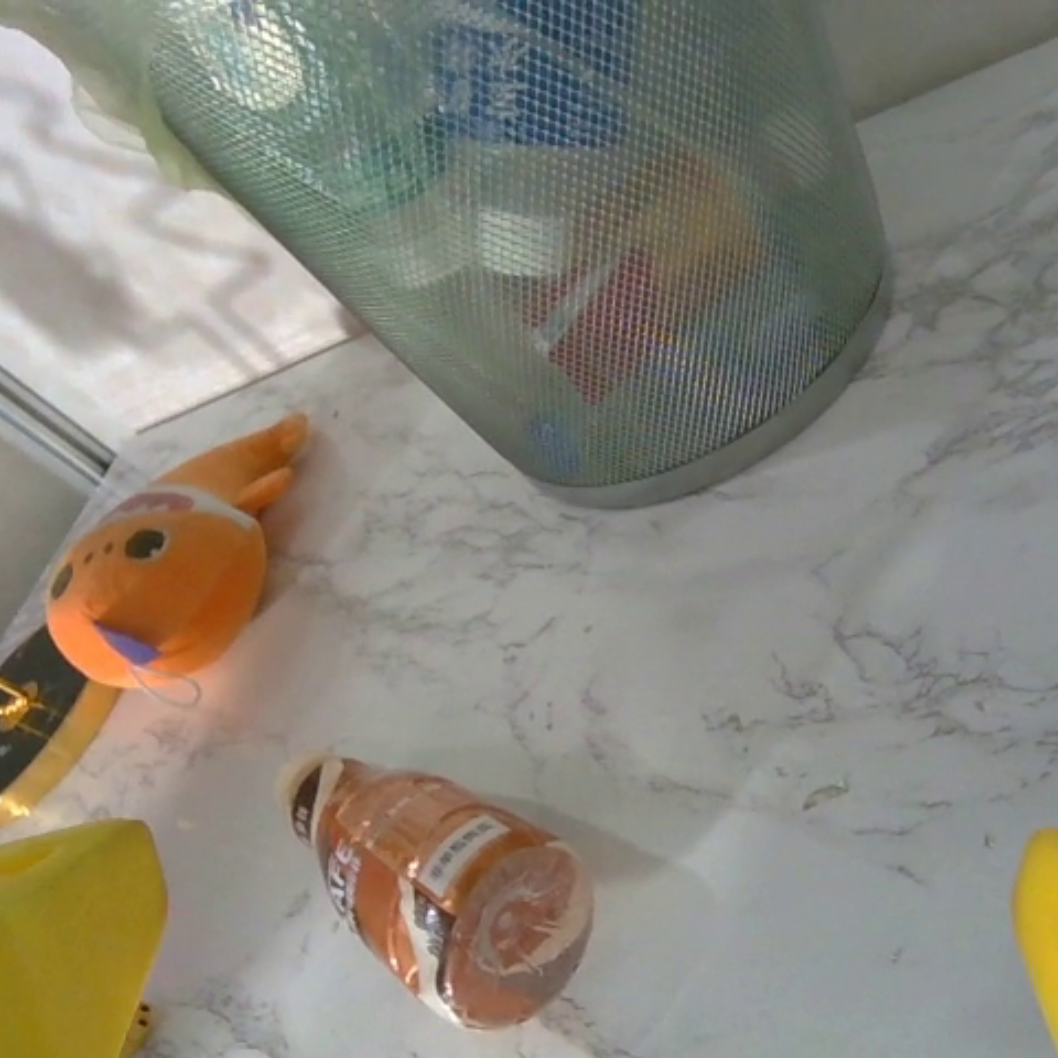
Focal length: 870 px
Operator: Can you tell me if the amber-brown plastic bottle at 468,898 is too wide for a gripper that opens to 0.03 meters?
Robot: yes
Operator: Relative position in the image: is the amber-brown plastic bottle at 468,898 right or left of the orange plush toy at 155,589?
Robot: right
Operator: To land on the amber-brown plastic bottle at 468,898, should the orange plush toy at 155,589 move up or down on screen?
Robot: down
